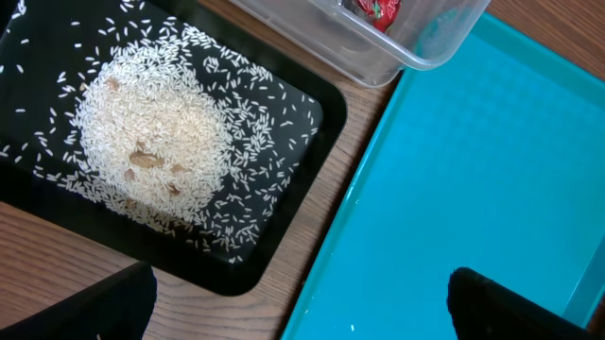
> Taking min over x of the image's centre point and the black tray @ (28, 193), which would be picked, the object or the centre?
The object.
> If the robot shifts sideways to the camera's right, does it go toward or away from the teal tray @ (475, 194)?
Toward.
